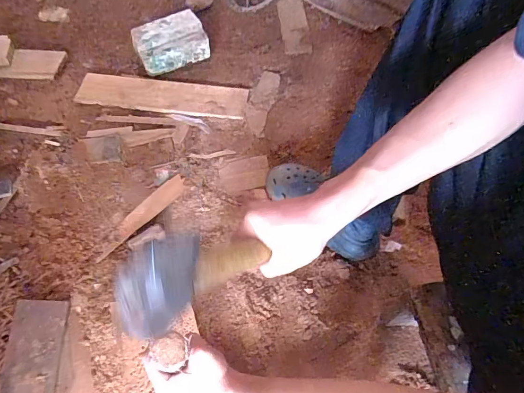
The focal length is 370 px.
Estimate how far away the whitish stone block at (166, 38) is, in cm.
91.7
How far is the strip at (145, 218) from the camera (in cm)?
74.7
